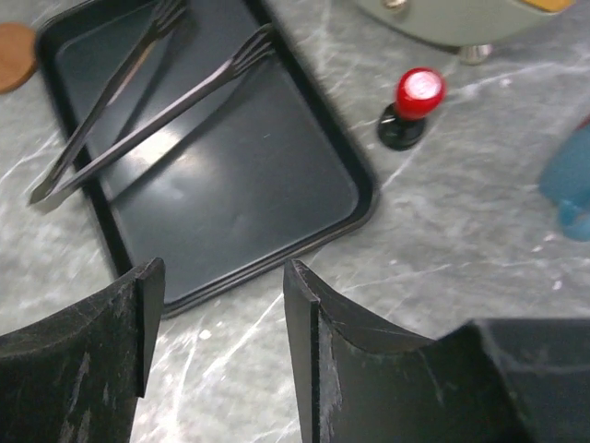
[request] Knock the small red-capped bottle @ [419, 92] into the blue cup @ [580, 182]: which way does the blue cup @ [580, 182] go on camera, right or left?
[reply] right
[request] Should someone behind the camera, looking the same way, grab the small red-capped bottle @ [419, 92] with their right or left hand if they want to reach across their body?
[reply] left
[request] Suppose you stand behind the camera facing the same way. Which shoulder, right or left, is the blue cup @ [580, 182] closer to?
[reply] right
